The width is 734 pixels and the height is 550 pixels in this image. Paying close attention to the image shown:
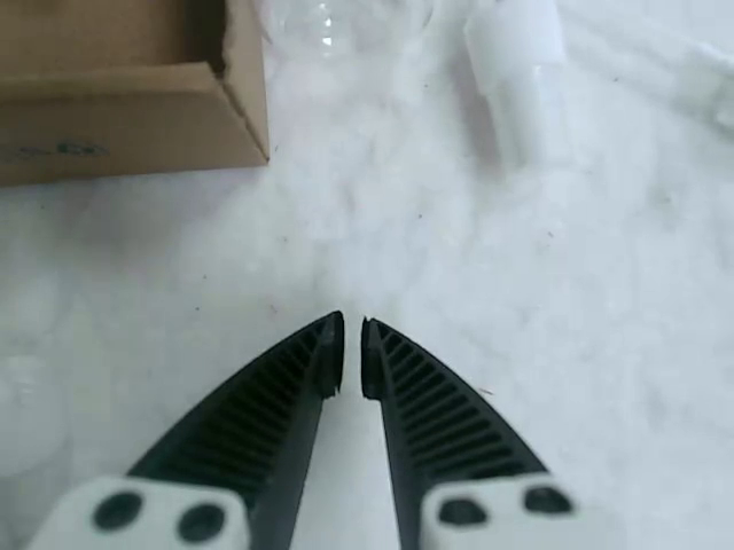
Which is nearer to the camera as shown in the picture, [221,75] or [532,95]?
[221,75]

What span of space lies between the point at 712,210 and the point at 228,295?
14.0 cm

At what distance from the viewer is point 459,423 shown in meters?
0.10

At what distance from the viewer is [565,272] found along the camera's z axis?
14.8cm

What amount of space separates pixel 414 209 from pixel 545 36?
54mm

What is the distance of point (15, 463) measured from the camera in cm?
14.0

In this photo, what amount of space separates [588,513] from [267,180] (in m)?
0.11

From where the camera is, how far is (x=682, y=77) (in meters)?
0.15

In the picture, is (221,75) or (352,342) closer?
(221,75)

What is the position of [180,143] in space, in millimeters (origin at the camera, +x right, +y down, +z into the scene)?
(-46, -31, 121)

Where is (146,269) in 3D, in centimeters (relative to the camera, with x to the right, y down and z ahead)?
(-6.5, -0.2, 14.4)

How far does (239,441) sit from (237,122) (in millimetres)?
64

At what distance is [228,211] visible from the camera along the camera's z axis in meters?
0.14

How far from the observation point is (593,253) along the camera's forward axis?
14.8cm

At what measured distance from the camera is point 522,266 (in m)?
0.15

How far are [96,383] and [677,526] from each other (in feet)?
0.54

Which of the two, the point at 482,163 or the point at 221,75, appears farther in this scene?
the point at 482,163

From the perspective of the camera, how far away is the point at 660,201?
5.88 inches

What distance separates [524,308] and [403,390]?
56mm

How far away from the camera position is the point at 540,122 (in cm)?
12.9

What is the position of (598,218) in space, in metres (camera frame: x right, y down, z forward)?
(0.062, -0.016, 0.149)
